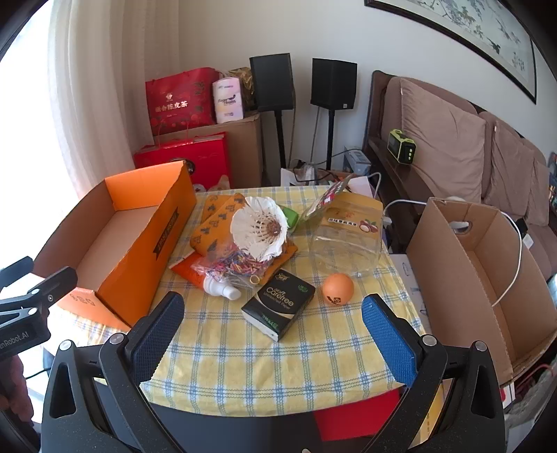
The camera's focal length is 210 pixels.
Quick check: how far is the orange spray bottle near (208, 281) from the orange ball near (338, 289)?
Around 0.150 m.
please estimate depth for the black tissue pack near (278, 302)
Around 0.221 m.
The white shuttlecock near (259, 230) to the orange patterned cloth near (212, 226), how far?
Around 0.089 m.
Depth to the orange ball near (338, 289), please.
Around 0.225 m.
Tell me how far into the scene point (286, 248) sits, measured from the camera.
Around 0.292 m.
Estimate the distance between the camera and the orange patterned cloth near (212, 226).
Around 0.296 m.
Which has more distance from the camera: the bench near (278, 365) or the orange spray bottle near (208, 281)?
The orange spray bottle.
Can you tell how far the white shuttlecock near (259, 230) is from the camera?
Around 0.243 m.
